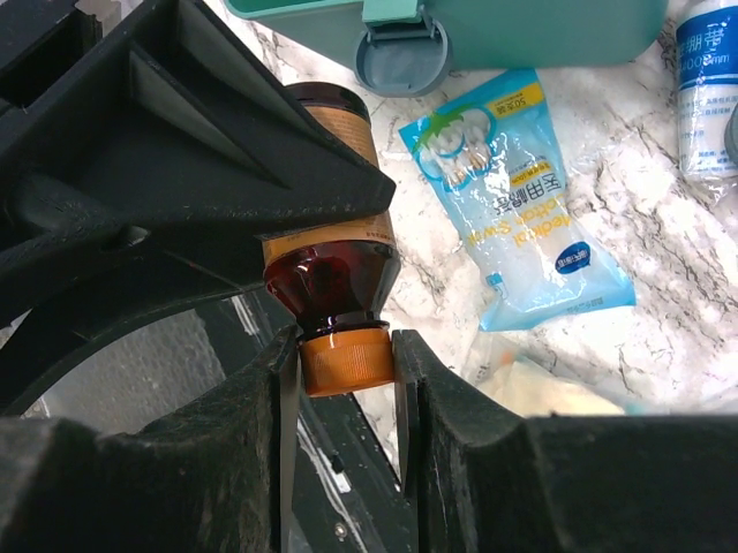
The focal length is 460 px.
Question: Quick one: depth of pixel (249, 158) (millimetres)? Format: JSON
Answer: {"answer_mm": 115}

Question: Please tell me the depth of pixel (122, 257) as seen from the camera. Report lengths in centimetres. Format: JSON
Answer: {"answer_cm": 10.0}

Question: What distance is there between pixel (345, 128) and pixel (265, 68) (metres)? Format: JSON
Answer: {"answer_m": 0.032}

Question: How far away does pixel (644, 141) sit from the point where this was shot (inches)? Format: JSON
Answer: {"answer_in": 10.2}

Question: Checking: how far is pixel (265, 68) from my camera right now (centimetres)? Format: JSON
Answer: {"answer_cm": 12.1}

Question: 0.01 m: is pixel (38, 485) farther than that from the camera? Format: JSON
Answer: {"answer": true}

